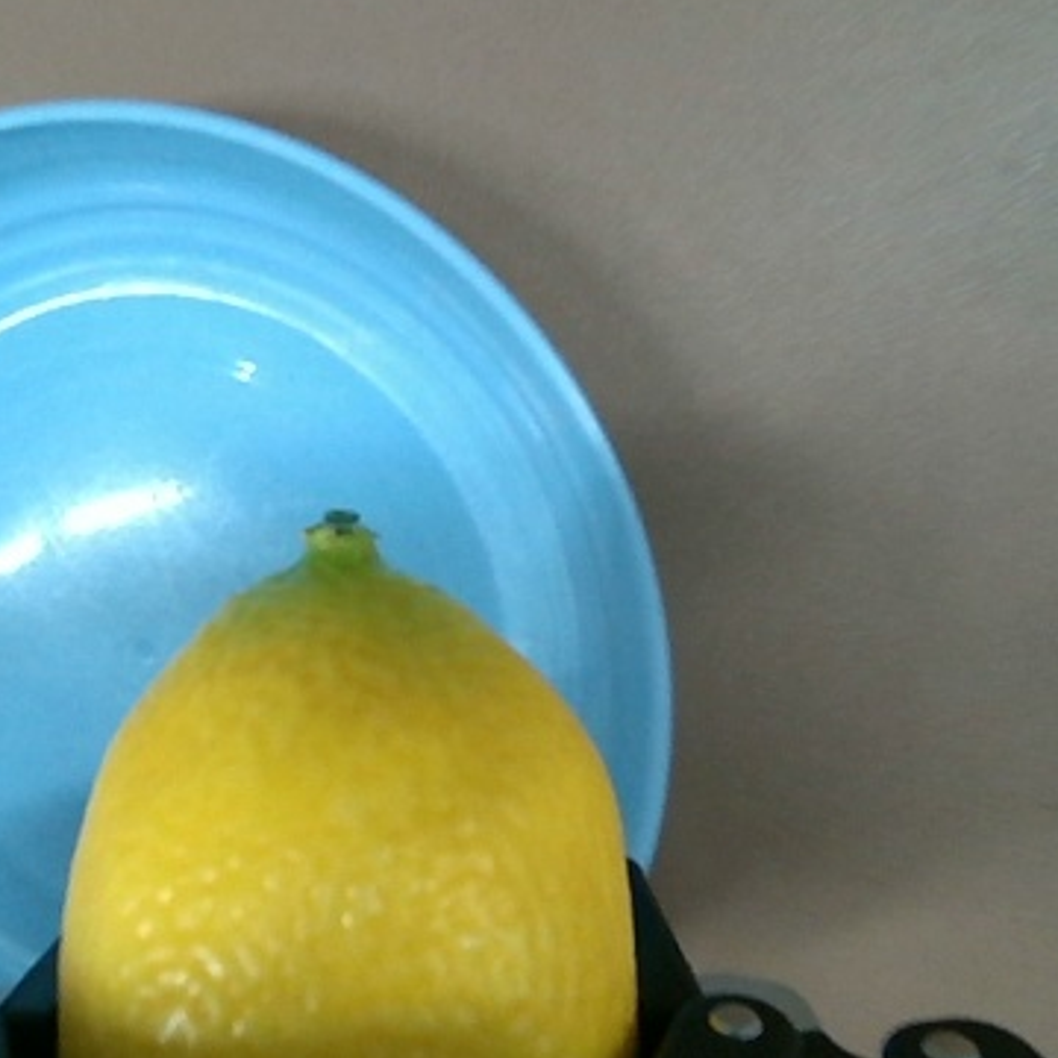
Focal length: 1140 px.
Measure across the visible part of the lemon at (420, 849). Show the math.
Physical size ~ 5.5 cm
Edge pixels: (77, 849), (621, 849)
Size in pixels = 621 - 77 = 544 px
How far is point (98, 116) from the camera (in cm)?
18.7
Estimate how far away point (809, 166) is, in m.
0.188
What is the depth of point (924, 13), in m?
0.181
